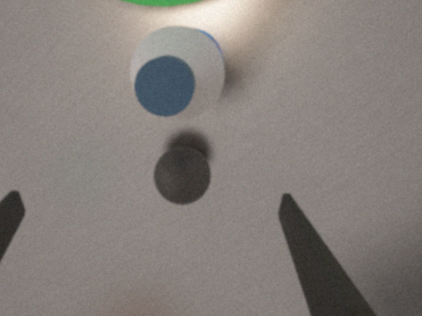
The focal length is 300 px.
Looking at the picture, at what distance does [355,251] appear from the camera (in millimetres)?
361

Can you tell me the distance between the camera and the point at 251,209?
1.130 ft

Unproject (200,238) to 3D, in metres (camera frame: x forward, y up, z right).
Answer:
(0.362, -0.090, -0.015)

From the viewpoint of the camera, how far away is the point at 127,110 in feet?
0.988

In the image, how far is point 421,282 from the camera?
0.374m

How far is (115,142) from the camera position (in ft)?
1.037

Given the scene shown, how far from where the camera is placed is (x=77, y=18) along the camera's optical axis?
0.264m

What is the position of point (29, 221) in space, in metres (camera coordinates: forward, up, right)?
(0.362, -0.077, -0.229)

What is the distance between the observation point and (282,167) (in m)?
0.323

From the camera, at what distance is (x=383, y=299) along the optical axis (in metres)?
0.385

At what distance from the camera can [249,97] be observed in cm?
29.3

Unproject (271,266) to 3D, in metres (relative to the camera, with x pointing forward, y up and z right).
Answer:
(0.374, -0.121, 0.066)
